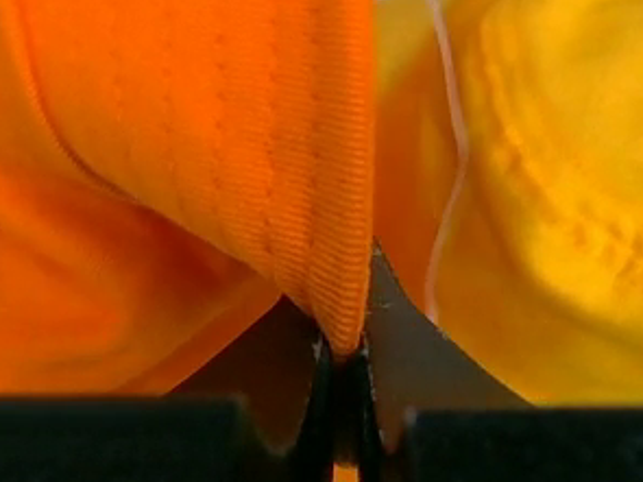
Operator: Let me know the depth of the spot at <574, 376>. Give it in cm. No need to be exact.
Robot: The camera is separated from the spot at <574, 376> by 21 cm.
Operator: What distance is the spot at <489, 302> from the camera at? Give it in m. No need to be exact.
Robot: The spot at <489, 302> lies at roughly 0.21 m from the camera.
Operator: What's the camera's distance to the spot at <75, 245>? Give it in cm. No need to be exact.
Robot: From the lens, the spot at <75, 245> is about 17 cm away.
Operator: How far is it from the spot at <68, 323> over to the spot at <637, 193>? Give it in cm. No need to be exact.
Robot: In the real scene, the spot at <68, 323> and the spot at <637, 193> are separated by 12 cm, point to point.
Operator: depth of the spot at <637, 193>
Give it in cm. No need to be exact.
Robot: Looking through the camera, the spot at <637, 193> is about 17 cm away.
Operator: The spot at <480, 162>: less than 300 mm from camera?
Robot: Yes
